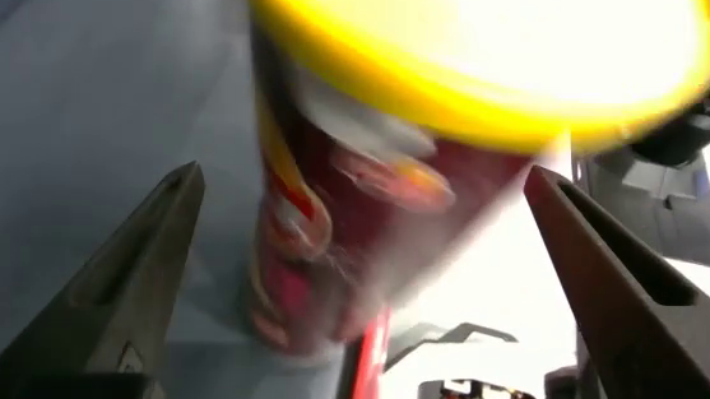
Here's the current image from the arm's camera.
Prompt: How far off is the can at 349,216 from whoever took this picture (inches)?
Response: 4.2 in

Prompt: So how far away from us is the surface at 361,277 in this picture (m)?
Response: 0.130 m

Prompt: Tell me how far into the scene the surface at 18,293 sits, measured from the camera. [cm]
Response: 21.1 cm

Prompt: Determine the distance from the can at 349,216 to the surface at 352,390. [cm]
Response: 15.3 cm

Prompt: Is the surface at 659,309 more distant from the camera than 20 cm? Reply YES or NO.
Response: NO

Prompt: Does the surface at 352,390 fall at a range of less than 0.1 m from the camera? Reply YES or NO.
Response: NO

